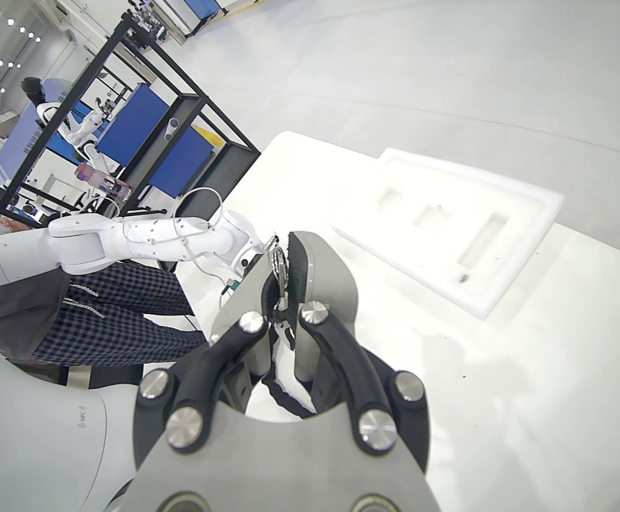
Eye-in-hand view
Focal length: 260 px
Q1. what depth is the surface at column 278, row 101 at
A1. 222.6 cm

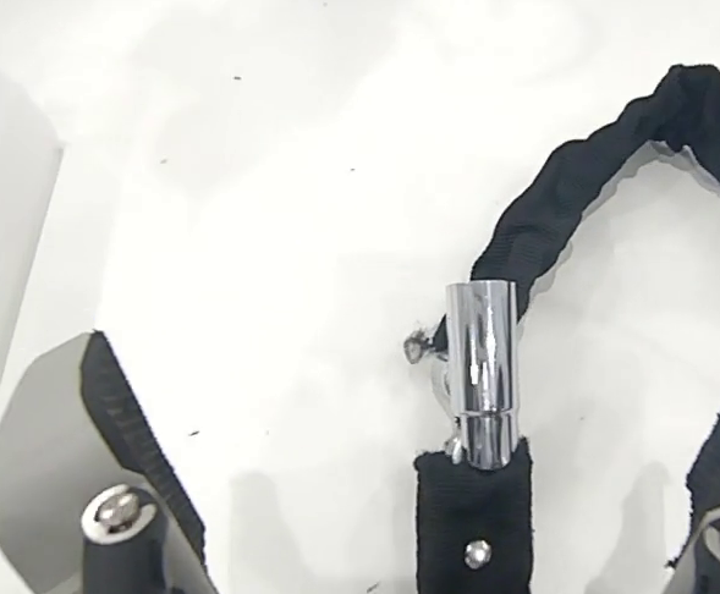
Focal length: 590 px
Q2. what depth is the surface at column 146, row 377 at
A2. 21.1 cm

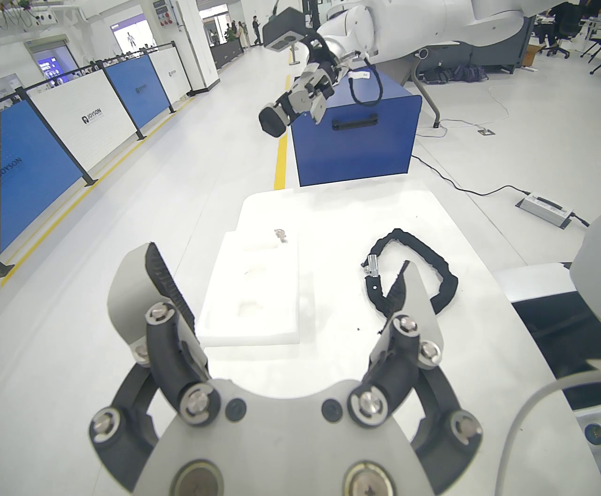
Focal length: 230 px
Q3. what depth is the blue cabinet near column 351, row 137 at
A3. 73.0 cm

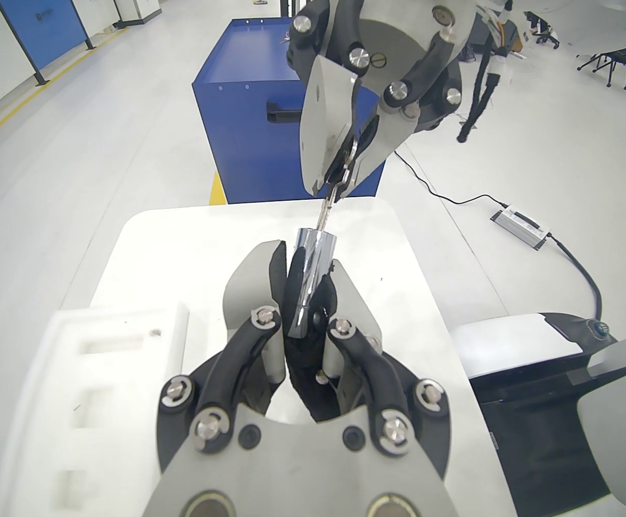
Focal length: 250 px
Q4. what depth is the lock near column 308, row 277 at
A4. 11.7 cm

